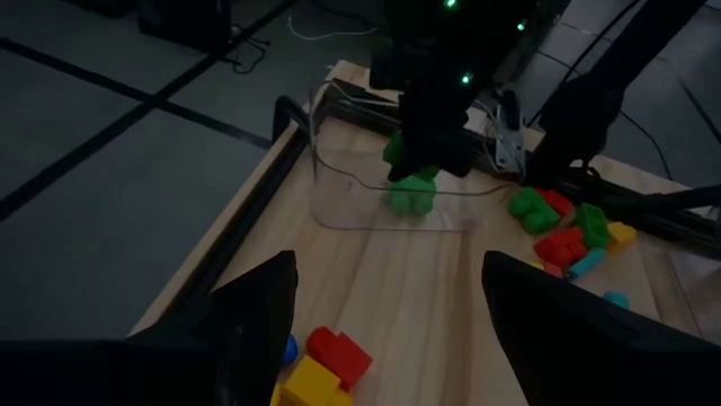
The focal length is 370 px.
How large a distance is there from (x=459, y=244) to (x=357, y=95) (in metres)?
0.303

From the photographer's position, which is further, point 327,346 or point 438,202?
point 438,202

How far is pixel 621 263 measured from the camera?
20.60 inches

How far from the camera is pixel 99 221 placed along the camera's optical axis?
4.209 feet

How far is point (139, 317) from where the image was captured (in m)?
1.108

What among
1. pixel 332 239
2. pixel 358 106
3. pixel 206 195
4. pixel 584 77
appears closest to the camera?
pixel 332 239

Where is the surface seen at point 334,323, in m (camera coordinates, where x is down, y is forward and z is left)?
(0.119, 0.371, 0.030)

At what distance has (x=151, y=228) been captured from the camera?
4.293ft

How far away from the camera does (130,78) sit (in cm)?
181.6

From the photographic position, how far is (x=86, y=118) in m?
1.582

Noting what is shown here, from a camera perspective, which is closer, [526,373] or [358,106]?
[526,373]

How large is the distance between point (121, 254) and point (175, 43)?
1.439 metres

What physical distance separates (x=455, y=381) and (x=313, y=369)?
0.484 ft

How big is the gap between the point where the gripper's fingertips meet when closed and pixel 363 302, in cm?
29.7

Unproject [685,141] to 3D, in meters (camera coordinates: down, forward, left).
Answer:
(-0.469, 2.608, -2.331)

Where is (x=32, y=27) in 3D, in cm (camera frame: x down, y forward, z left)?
(-94.3, 191.1, 174.7)

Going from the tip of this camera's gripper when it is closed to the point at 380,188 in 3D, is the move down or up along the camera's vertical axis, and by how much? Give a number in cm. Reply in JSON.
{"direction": "up", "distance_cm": 4.4}

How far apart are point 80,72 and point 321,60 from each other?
127.7 centimetres

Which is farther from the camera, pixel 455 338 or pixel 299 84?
pixel 299 84

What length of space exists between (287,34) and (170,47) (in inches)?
29.24

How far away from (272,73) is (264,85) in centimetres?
13.3

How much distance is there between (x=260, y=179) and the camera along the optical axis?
455 mm

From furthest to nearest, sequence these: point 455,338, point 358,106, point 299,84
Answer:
1. point 299,84
2. point 358,106
3. point 455,338

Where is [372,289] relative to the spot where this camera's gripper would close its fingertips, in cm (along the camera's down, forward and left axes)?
(7.3, 29.7, 0.0)

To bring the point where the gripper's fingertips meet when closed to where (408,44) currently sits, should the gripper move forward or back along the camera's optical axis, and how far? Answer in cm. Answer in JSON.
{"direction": "forward", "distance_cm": 21.2}

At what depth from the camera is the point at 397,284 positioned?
417 mm

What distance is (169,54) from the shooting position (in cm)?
201.1
